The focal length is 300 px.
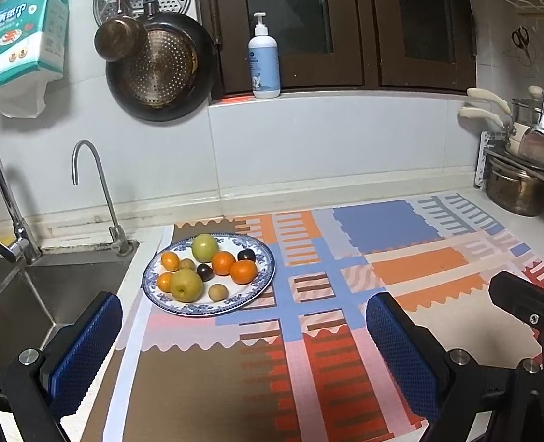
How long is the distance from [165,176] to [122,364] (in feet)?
1.36

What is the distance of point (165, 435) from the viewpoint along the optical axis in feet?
0.75

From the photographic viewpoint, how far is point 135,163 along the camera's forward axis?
585mm

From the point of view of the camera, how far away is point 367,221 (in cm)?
59.4

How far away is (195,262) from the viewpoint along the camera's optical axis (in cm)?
49.9

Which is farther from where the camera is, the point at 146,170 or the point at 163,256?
the point at 146,170

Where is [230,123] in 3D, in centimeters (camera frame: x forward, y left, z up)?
(57.7, 8.2, 19.8)

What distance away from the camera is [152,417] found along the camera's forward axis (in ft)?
0.81

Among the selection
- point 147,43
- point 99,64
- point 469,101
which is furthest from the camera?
point 469,101

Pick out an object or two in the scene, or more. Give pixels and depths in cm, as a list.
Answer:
- pump bottle (264, 58): 52.8 cm
- blue-and-white patterned plate (258, 289): 42.0 cm
- steel sink (6, 307): 39.5 cm
- colourful mat (248, 389): 28.7 cm

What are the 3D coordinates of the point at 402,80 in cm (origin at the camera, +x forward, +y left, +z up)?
(63.8, -33.8, 34.6)

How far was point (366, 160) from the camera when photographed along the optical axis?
656 mm

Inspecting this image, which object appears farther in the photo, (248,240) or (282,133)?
(282,133)

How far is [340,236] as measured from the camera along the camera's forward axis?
553mm

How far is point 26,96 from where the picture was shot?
413 mm

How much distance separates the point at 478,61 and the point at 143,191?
0.98m

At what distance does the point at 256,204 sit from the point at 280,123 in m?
0.18

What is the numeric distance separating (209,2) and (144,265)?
56.1cm
